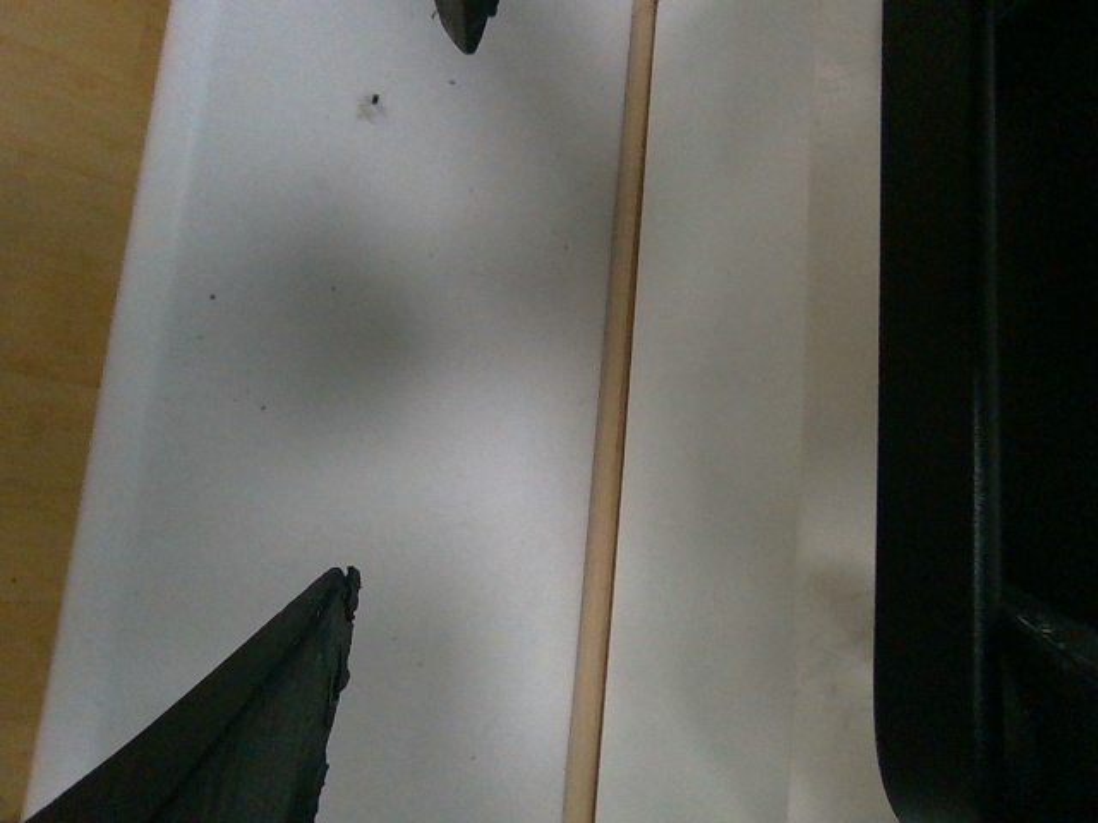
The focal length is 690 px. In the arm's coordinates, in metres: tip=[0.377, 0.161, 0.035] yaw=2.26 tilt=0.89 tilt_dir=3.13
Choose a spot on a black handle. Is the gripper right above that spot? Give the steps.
Black handle: pixel (978, 414)
Spot straight below the gripper: (291, 526)
Offset right in the picture ≈ 0.019 m
Offset up in the picture ≈ 0.022 m
Picture right, in the arm's axes = (cos(yaw), sin(yaw)) = (cos(2.26), sin(2.26)) = (-0.636, 0.772)
Picture up, in the arm's axes = (-sin(yaw), cos(yaw)) = (-0.772, -0.636)
Move = offset right × picture right + offset up × picture up = 0.019 × (-0.636, 0.772) + 0.022 × (-0.772, -0.636) = (-0.029, 0.001) m
Goal = tip + move = (0.377, 0.161) + (-0.029, 0.001) = (0.348, 0.162) m
Length of the move = √((-0.029)² + 0.001²) = 0.029 m
Lined up (within 0.02 m)? 0.029 ≥ 0.02, so no
